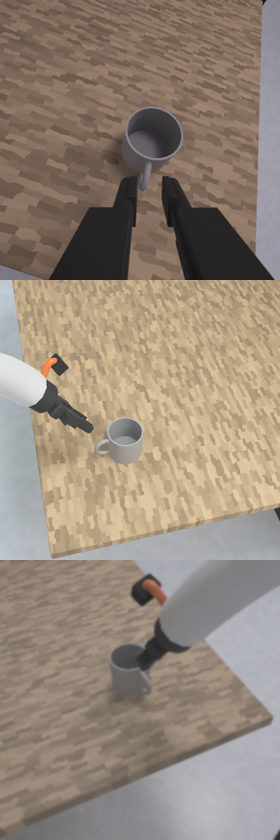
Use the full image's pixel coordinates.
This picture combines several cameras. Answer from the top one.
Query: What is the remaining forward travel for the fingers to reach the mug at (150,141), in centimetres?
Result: About 17.8 cm.
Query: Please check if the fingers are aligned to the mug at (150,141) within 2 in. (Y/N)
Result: Y.
